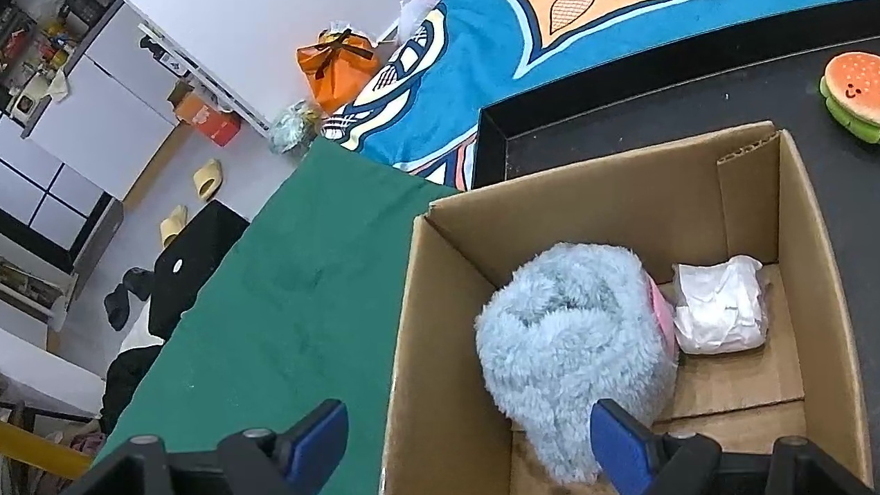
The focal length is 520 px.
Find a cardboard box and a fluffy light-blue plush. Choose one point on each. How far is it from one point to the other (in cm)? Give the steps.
Cardboard box: pixel (824, 267), depth ≈ 12.7 cm
Fluffy light-blue plush: pixel (569, 350), depth ≈ 18.3 cm
Gap in the image plane ≈ 7.5 cm
Depth gap = 18.3 - 12.7 = 5.6 cm
Distance = √(gap in the image plane² + depth gap²) = √(7.5² + 5.6²) = 9.4 cm
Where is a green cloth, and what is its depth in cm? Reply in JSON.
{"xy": [271, 321], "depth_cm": 43.1}
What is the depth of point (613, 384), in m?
0.17
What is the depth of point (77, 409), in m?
1.31
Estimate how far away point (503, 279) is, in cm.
25.7
